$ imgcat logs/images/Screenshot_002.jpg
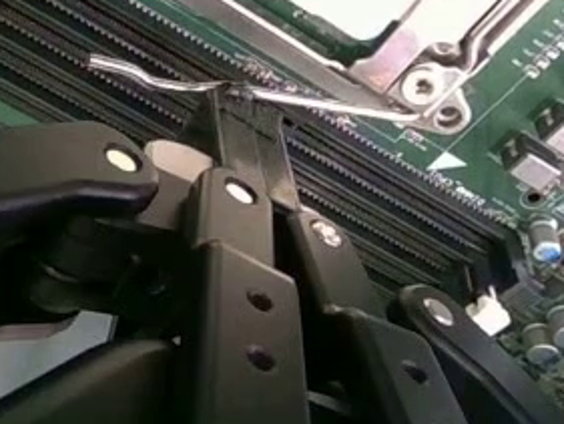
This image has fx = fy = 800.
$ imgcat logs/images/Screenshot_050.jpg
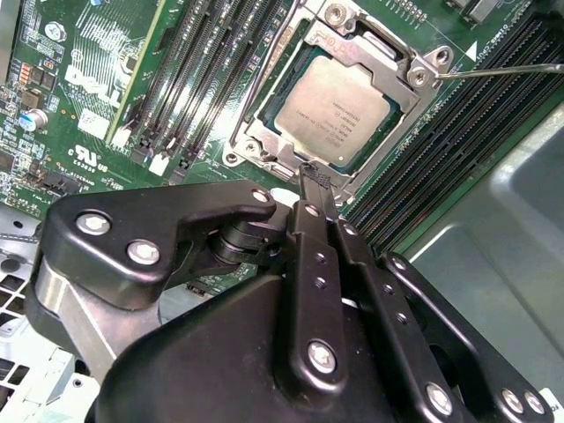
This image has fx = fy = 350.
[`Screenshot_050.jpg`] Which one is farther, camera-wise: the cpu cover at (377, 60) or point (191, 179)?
Point (191, 179).

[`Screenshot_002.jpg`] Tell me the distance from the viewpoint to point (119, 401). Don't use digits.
Eight centimetres.

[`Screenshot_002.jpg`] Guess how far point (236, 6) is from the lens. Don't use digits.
Sixteen centimetres.

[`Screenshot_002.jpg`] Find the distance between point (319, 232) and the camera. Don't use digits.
Thirteen centimetres.

